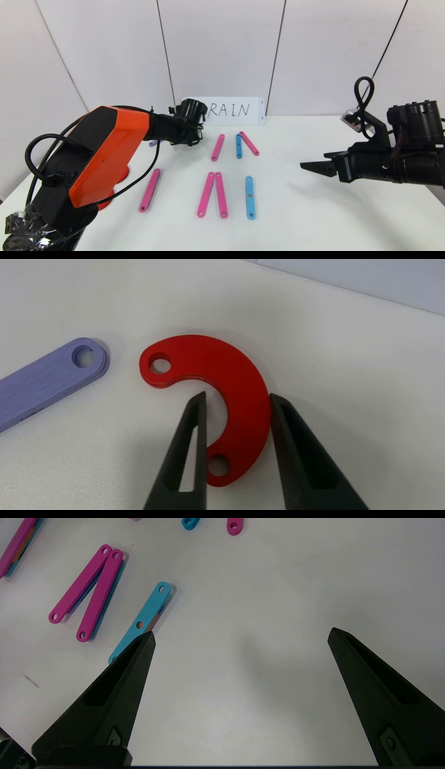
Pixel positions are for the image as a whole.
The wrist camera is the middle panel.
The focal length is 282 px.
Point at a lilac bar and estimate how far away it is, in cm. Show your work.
Pixel: (20, 393)
Edge pixels: (8, 375), (29, 416)
Span in the image = √((29 − 8)² + (416 − 375)²) = 46 px
True span ≈ 2.0 cm
Distance from the camera = focal length × true span / span in the image = 282 × 2.0 / 46 = 12.3 cm
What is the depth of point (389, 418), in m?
0.132
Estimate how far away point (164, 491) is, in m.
0.078
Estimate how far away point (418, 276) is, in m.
0.127
